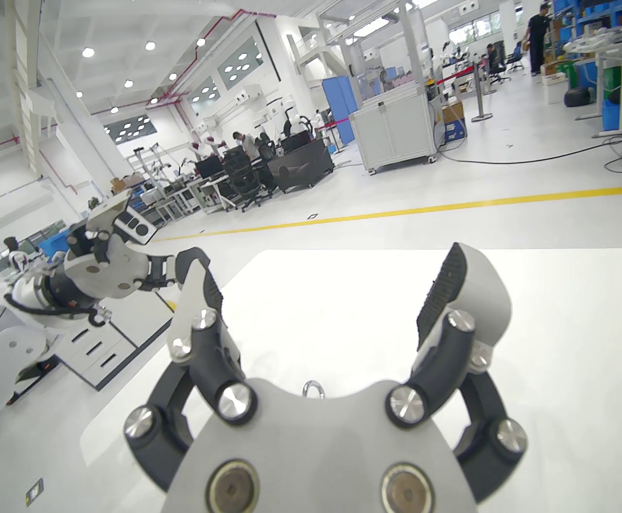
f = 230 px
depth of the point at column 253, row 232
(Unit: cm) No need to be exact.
~329cm
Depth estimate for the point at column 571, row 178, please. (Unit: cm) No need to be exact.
~147cm
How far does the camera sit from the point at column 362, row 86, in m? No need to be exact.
~2.86m
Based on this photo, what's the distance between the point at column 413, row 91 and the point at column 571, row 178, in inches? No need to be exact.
~69in
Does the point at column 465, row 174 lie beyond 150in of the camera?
nope
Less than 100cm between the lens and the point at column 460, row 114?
nope
